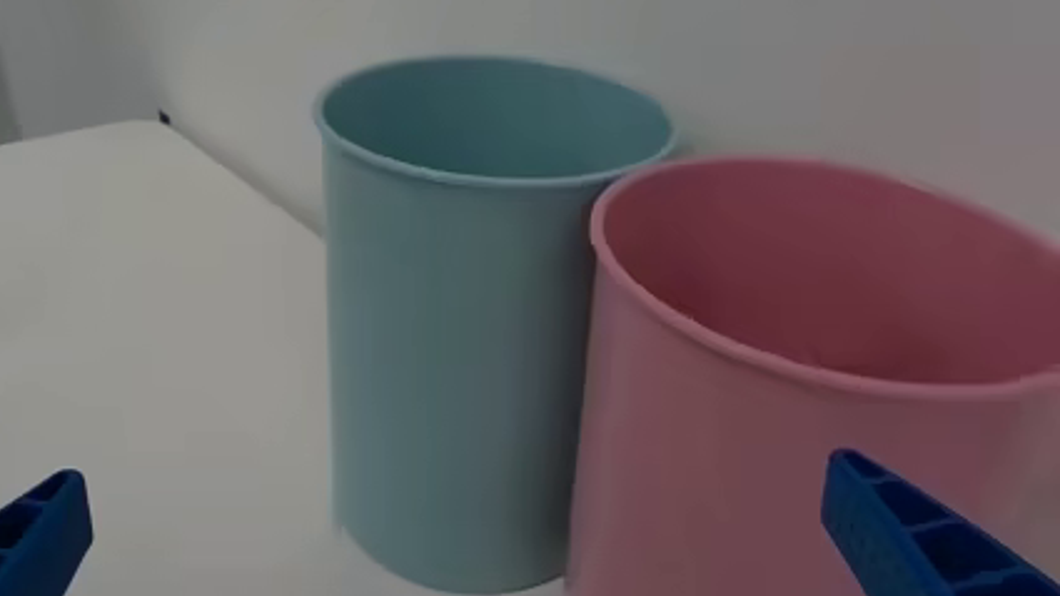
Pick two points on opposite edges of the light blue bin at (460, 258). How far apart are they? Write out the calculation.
Real span: about 26.6 cm
Opposite edges: (380, 562), (513, 58)
Span in pixels = sqrt((513 - 380)^2 + (562 - 58)^2) = 521 px
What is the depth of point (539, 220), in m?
0.382
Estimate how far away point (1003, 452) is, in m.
0.279
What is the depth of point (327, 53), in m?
0.743
